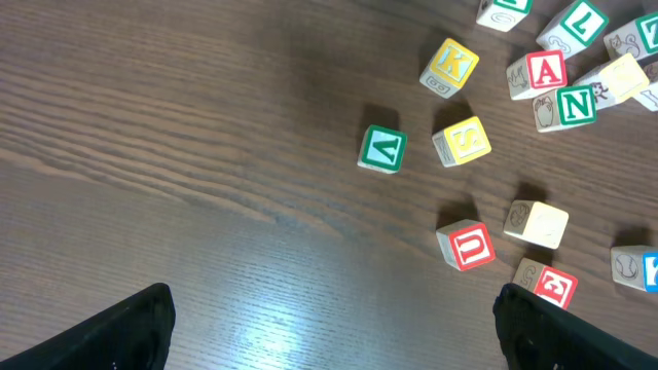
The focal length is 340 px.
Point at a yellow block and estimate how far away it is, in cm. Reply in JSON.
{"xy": [453, 63], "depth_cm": 25.8}
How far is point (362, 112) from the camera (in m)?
0.287
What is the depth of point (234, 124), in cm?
28.6
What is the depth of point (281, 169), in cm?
28.6
